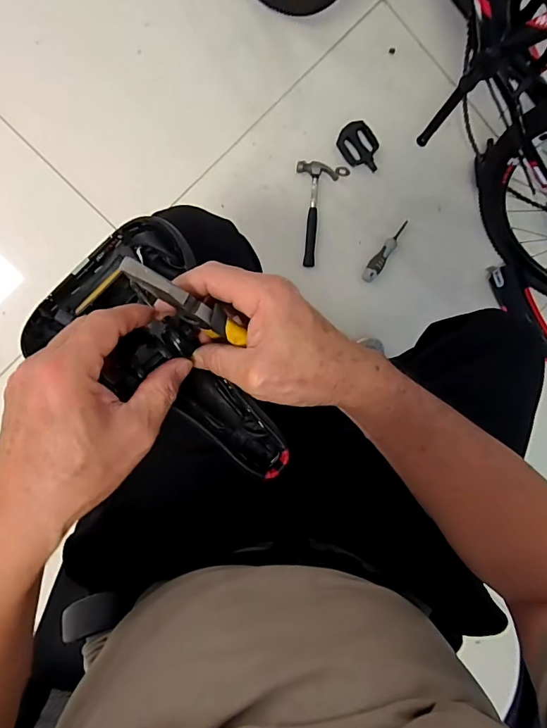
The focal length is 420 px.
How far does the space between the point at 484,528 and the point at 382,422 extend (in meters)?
0.100

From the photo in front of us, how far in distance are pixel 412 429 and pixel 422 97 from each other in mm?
929

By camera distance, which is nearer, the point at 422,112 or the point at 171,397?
the point at 171,397

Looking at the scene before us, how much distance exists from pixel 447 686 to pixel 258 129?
0.991m

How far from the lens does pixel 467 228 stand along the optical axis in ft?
3.393

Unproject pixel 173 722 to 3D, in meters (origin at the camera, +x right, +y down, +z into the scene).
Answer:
(-0.058, 0.208, 0.247)

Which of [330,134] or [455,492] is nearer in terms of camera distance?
[455,492]

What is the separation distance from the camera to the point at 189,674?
0.264 metres

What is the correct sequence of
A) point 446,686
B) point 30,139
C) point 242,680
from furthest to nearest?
point 30,139 → point 446,686 → point 242,680

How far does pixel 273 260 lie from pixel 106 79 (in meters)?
0.511

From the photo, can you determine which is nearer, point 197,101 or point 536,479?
point 536,479

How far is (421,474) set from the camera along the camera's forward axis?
0.992 feet

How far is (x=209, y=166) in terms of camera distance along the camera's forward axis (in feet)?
3.061

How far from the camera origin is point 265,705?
246 millimetres

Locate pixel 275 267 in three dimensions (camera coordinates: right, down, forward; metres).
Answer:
(0.006, -0.219, 0.968)

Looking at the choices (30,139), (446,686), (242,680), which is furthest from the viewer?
(30,139)

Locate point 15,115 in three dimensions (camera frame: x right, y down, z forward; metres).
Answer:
(-0.534, -0.513, 0.877)

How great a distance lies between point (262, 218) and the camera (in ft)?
3.135

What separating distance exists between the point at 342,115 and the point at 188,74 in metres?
0.347

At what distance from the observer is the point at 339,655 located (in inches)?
10.70

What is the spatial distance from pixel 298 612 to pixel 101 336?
0.739ft

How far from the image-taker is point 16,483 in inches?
9.15

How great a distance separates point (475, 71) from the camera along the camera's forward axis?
25.88 inches
